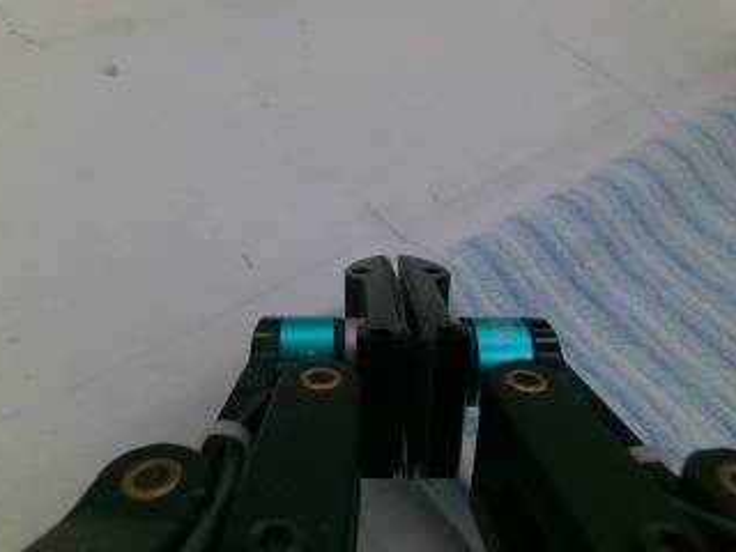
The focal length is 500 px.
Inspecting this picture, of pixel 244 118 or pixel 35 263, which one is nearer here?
pixel 35 263

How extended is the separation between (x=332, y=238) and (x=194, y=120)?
0.069m

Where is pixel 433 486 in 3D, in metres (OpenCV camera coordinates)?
(0.013, 0.043, 0.102)

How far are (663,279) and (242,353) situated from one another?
0.428 ft

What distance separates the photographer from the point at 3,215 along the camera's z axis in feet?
0.442

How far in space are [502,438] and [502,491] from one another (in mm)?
10

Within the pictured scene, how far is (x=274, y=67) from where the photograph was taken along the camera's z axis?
196 mm

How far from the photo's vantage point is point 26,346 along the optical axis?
11.4 centimetres

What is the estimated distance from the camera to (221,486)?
57mm

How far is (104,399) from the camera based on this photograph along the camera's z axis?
110mm

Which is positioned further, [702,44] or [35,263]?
[702,44]

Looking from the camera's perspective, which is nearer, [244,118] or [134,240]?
[134,240]

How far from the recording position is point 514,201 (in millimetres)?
171

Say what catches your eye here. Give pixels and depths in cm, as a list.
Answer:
- towel (684, 265): 16.6 cm

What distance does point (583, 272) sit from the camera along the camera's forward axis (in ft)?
0.499

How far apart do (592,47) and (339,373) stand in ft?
0.792

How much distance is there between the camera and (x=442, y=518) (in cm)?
10.2

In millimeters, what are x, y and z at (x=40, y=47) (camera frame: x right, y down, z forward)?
(-124, -87, 182)
